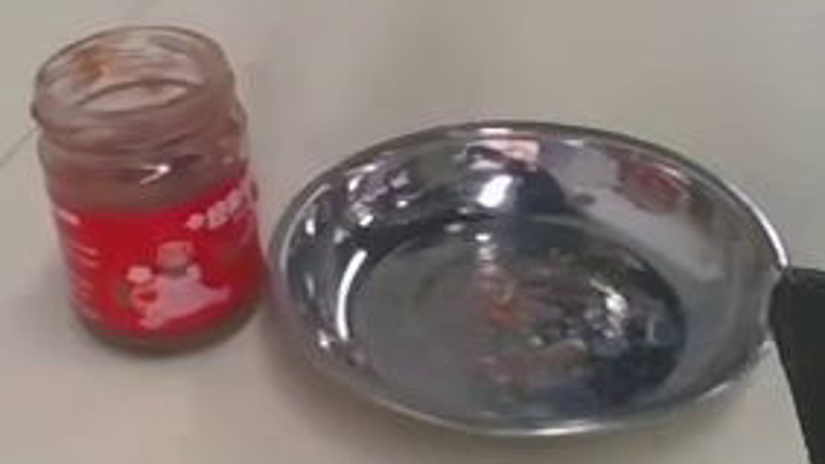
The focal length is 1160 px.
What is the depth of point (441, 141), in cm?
36.5
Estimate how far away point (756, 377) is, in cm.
30.1
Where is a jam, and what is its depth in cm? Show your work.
Pixel: (141, 115)
Edge pixels: (121, 31), (184, 346)
Apparent size = sqrt((184 - 121)^2 + (346 - 31)^2) = 321 px
Real size ≈ 9.0 cm
Distance from the camera = focal length * real size / apparent size = 1160 * 9.0 / 321 = 32.5 cm
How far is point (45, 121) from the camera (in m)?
0.307
